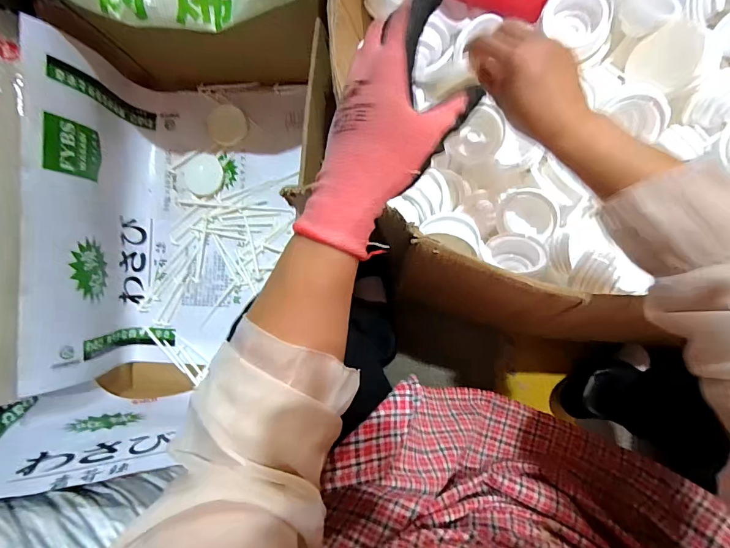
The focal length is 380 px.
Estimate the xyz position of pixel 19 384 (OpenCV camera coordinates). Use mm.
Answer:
(-509, 163, 565)

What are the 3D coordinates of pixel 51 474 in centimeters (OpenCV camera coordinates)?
(-39.1, 25.0, 47.9)

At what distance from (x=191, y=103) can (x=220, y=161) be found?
0.148 meters

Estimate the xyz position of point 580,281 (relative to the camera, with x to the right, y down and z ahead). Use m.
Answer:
(0.243, 0.008, 0.433)

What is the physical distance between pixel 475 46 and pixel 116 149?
2.248 ft

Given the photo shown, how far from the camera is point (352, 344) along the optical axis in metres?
0.393

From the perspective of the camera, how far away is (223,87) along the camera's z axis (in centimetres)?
80.8

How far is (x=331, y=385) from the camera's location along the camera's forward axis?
0.884ft

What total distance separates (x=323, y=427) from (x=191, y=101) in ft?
2.597

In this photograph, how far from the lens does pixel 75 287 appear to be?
0.642 meters

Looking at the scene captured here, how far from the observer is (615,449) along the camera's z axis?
41.0cm

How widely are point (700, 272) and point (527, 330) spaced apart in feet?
0.740

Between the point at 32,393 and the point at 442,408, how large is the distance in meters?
0.616

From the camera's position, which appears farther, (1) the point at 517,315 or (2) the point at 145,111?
(2) the point at 145,111

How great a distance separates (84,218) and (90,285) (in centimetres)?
11.7

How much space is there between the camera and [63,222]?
62.8 centimetres

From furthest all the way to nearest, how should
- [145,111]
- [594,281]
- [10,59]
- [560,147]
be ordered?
1. [145,111]
2. [10,59]
3. [594,281]
4. [560,147]

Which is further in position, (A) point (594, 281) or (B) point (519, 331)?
(B) point (519, 331)

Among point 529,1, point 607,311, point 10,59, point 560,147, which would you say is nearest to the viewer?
point 560,147

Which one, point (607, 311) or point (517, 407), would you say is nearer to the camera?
point (607, 311)

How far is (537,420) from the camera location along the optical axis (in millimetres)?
459

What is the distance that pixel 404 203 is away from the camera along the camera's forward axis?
469mm

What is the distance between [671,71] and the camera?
0.452m
